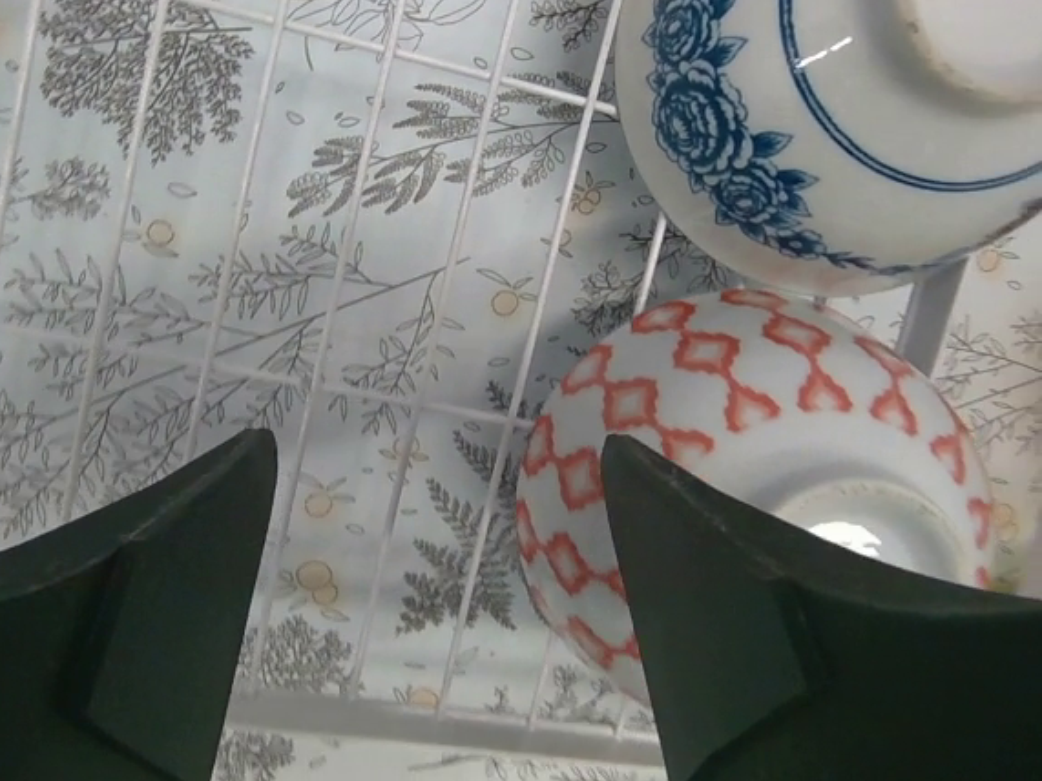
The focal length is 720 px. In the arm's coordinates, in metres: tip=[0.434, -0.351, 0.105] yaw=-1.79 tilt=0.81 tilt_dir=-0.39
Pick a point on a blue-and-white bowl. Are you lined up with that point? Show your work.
Blue-and-white bowl: pixel (829, 79)
Going straight down, the gripper lands at: (396, 399)
Error right in the image ≈ 0.074 m
Error up in the image ≈ 0.074 m
Image right, in the arm's axes = (cos(yaw), sin(yaw)) = (cos(-1.79), sin(-1.79)) = (-0.217, -0.976)
Image up, in the arm's axes = (-sin(yaw), cos(yaw)) = (0.976, -0.217)
Move = error right · image right + error up · image up = 0.074 · (-0.217, -0.976) + 0.074 · (0.976, -0.217) = (0.056, -0.088) m
New position = tip + move = (0.434, -0.351) + (0.056, -0.088) = (0.490, -0.439) m
Distance to move = √(0.056² + (-0.088)²) = 0.104 m
Lined up (within 0.02 m)? 0.104 ≥ 0.02, so no
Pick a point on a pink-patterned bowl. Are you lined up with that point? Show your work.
Pink-patterned bowl: pixel (800, 416)
Going straight down, the gripper lands at: (396, 399)
Error right in the image ≈ 0.069 m
Error up in the image ≈ 0.008 m, ignoring height (the point only appears below the landing spot because of the viewpoint)
Image right, in the arm's axes = (cos(yaw), sin(yaw)) = (cos(-1.79), sin(-1.79)) = (-0.217, -0.976)
Image up, in the arm's axes = (-sin(yaw), cos(yaw)) = (0.976, -0.217)
Move = error right · image right + error up · image up = 0.069 · (-0.217, -0.976) + 0.008 · (0.976, -0.217) = (-0.007, -0.069) m
New position = tip + move = (0.434, -0.351) + (-0.007, -0.069) = (0.427, -0.420) m
Distance to move = √((-0.007)² + (-0.069)²) = 0.069 m
Lined up (within 0.02 m)? 0.069 ≥ 0.02, so no
